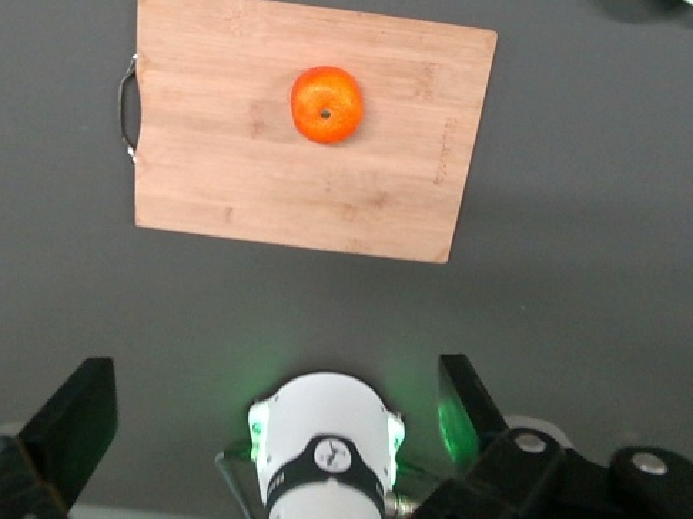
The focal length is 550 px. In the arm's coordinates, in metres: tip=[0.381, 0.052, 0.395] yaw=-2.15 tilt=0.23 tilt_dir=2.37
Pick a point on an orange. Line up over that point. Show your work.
Orange: at (327, 99)
Where the gripper would land: (318, 137)
Error right in the picture ≈ 0.008 m
Error up in the picture ≈ 0.033 m
Picture right, in the arm's axes = (cos(yaw), sin(yaw)) = (cos(-2.15), sin(-2.15)) = (-0.547, -0.837)
Picture up, in the arm's axes = (-sin(yaw), cos(yaw)) = (0.837, -0.547)
Move = error right × picture right + error up × picture up = 0.008 × (-0.547, -0.837) + 0.033 × (0.837, -0.547) = (0.023, -0.025) m
New position = tip + move = (0.381, 0.052) + (0.023, -0.025) = (0.404, 0.027) m
Distance to move = √(0.023² + (-0.025)²) = 0.034 m
Lined up before moving (within 0.02 m)? 0.034 ≥ 0.02, so no
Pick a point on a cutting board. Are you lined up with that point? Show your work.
Cutting board: at (226, 168)
Where the gripper would land: (318, 137)
Error right in the picture ≈ -0.094 m
Error up in the picture ≈ -0.045 m
Picture right, in the arm's axes = (cos(yaw), sin(yaw)) = (cos(-2.15), sin(-2.15)) = (-0.547, -0.837)
Picture up, in the arm's axes = (-sin(yaw), cos(yaw)) = (0.837, -0.547)
Move = error right × picture right + error up × picture up = -0.094 × (-0.547, -0.837) + (-0.045) × (0.837, -0.547) = (0.014, 0.103) m
New position = tip + move = (0.381, 0.052) + (0.014, 0.103) = (0.395, 0.155) m
Distance to move = √(0.014² + 0.103²) = 0.104 m
Lined up (within 0.02 m)? 0.104 ≥ 0.02, so no
